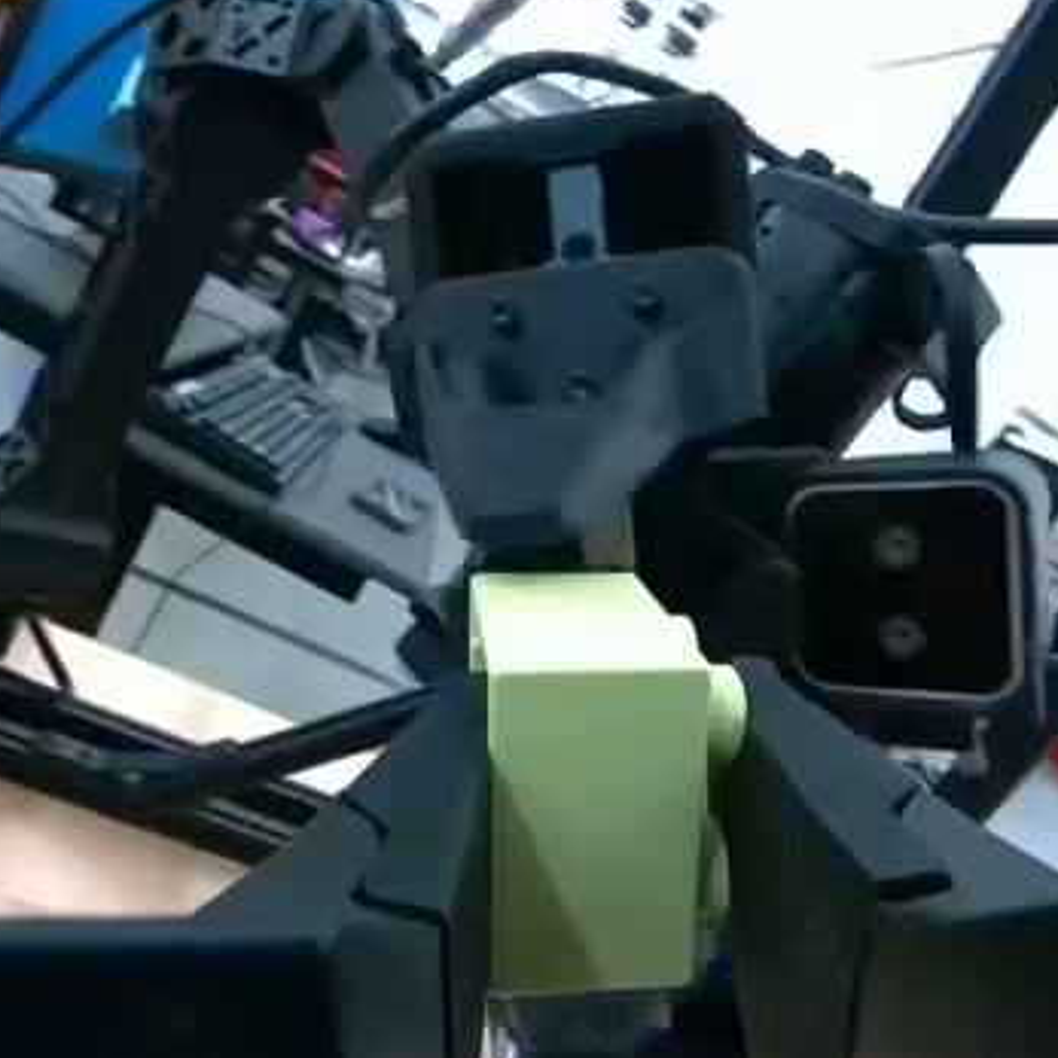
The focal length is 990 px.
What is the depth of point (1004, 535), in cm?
18.2
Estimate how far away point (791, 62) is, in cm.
410.6
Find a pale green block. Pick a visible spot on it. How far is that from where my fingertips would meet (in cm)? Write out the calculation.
Where the fingertips would meet: at (588, 709), depth ~ 11.0 cm
Pale green block: at (593, 663), depth ~ 8.8 cm
Ahead = object depth - fingertip depth = 8.8 - 11.0 = -2.2 cm
Right of the fingertips ~ -0.2 cm
Down from the fingertips ~ -0.8 cm
Total distance = sqrt(ahead**2 + right**2 + down**2) = sqrt((-2.2)**2 + (-0.2)**2 + (-0.8)**2) = 2.3 cm
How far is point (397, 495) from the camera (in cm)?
124.8
